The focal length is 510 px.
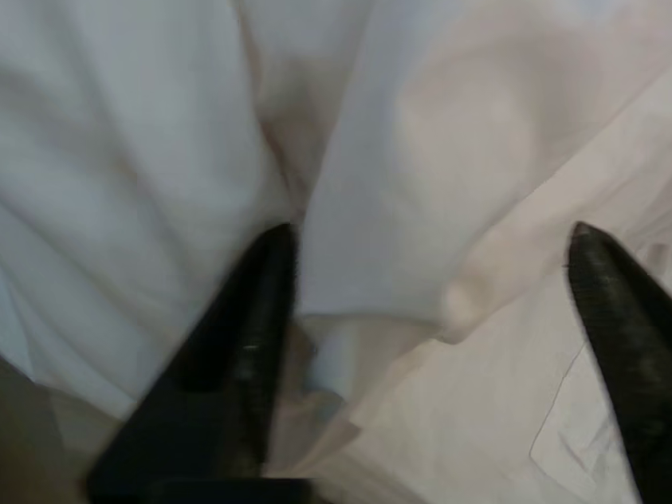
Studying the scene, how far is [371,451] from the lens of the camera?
0.358 m

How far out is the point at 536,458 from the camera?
15.70 inches

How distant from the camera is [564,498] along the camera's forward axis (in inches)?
16.08

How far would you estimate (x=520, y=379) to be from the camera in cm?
40.1

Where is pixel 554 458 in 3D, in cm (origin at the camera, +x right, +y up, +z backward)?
(17.9, -17.0, -40.4)

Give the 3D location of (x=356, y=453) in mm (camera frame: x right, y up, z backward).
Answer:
(15, -139, -354)

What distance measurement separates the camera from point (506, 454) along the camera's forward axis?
1.278ft

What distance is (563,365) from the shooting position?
1.384 ft

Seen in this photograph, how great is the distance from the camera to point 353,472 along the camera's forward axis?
1.204ft

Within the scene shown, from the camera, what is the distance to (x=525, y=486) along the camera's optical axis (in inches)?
15.59

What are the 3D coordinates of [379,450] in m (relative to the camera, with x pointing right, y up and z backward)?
(0.030, -0.139, -0.359)

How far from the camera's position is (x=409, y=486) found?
36.9cm

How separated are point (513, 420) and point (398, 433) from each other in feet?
0.334
